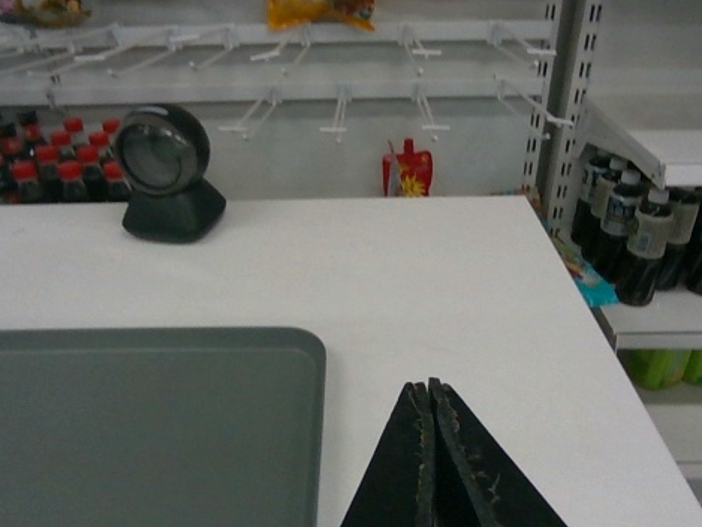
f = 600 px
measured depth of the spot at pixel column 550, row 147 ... 1151 millimeters
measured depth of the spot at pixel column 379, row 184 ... 1168 millimeters
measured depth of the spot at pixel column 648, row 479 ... 378 millimeters
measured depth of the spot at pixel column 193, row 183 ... 616 millimeters
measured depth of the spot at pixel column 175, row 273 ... 576 millimeters
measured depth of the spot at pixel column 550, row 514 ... 71 millimeters
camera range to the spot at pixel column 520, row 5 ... 1001 millimeters
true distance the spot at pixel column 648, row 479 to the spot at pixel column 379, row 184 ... 853 millimeters
